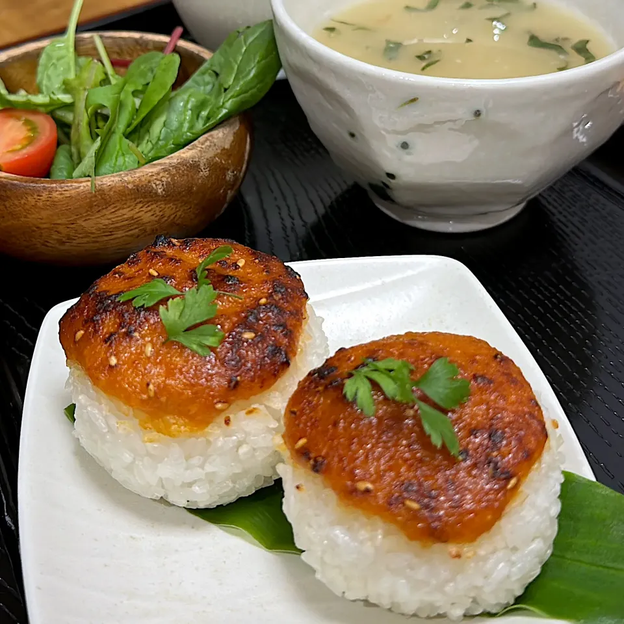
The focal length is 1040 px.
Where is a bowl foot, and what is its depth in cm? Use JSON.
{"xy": [448, 219], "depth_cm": 38.9}
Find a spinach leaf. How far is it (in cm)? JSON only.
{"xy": [214, 91], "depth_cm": 39.1}
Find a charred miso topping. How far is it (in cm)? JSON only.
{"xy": [403, 443], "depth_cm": 25.4}
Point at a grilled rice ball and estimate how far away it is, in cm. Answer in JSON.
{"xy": [182, 387], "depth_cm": 26.7}
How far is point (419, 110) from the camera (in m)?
0.33
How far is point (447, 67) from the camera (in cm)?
36.0
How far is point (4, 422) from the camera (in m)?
0.32
